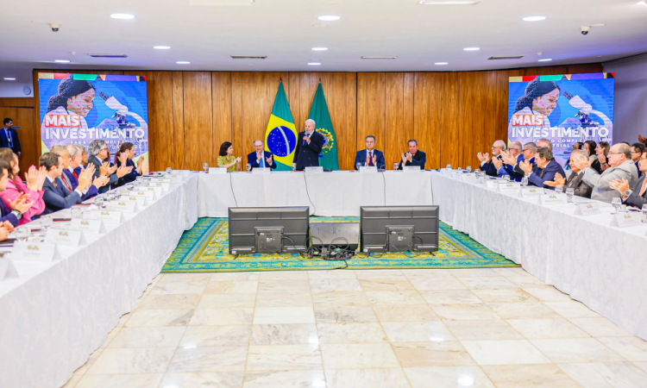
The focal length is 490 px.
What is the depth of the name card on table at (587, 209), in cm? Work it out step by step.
Edge pixels: (574, 211), (600, 211)
Physical size ≈ 20.5 cm
Size in the image = 600 − 574 = 26 px
Depth = focal length × physical size ÷ size in the image = 490 × 20.5 ÷ 26 = 386.3 cm
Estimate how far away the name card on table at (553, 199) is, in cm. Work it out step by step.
Edge pixels: (539, 199), (567, 198)
Physical size ≈ 25.3 cm
Size in the image = √((567 − 539)² + (199 − 198)²) = 28 px
Depth = focal length × physical size ÷ size in the image = 490 × 25.3 ÷ 28 = 442.8 cm
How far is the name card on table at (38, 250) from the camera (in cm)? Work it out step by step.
Edge pixels: (10, 254), (60, 256)
Physical size ≈ 26.0 cm
Size in the image = √((60 − 10)² + (256 − 254)²) = 50 px
Depth = focal length × physical size ÷ size in the image = 490 × 26.0 ÷ 50 = 254.8 cm
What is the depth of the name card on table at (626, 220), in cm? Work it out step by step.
Edge pixels: (610, 223), (641, 222)
Physical size ≈ 22.3 cm
Size in the image = √((641 − 610)² + (223 − 222)²) = 31 px
Depth = focal length × physical size ÷ size in the image = 490 × 22.3 ÷ 31 = 352.5 cm
